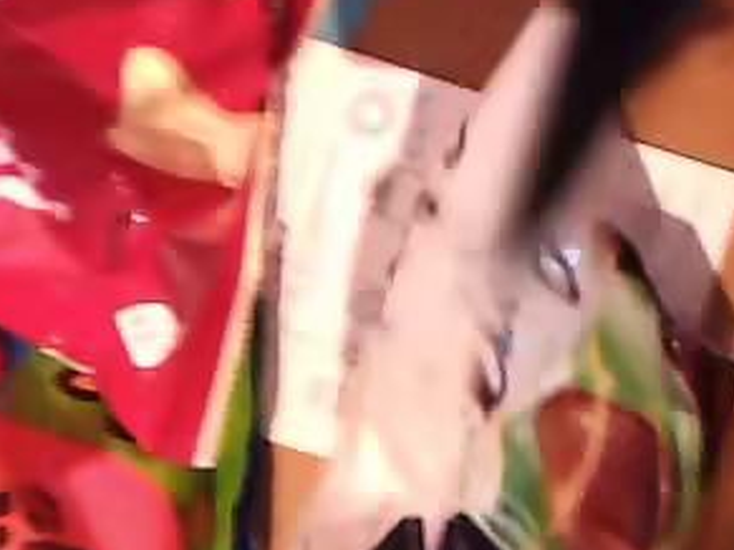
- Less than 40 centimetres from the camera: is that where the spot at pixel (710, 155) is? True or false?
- True.
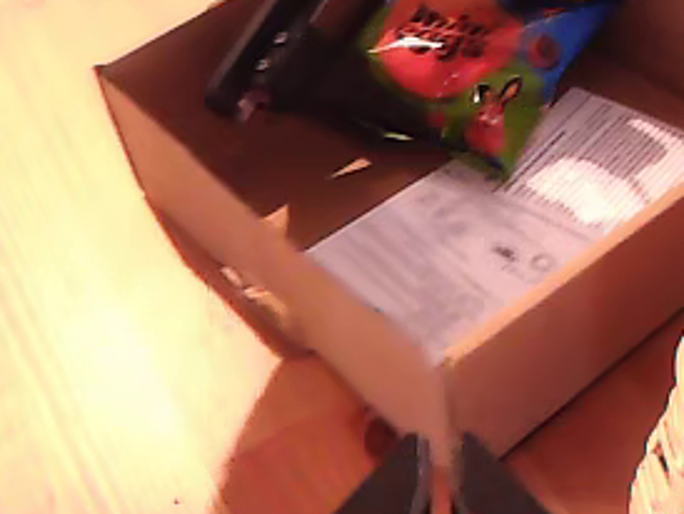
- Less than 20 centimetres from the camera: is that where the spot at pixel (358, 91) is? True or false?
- False.
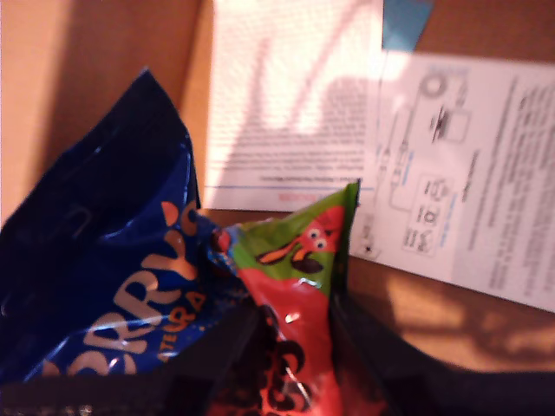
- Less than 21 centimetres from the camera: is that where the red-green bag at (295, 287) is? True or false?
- True.
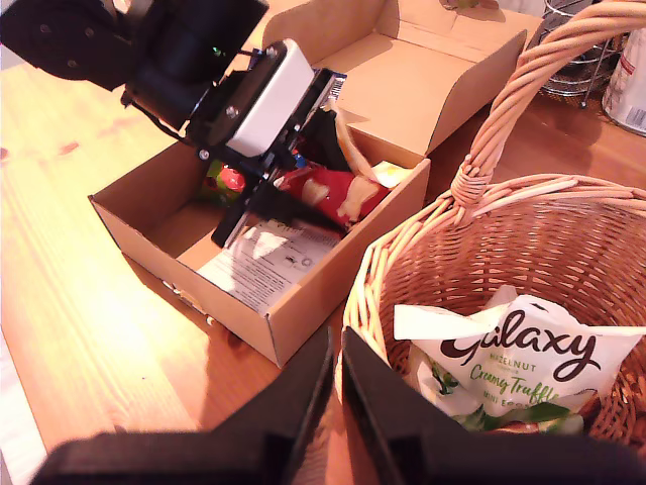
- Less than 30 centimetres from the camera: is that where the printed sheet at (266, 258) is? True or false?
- False.
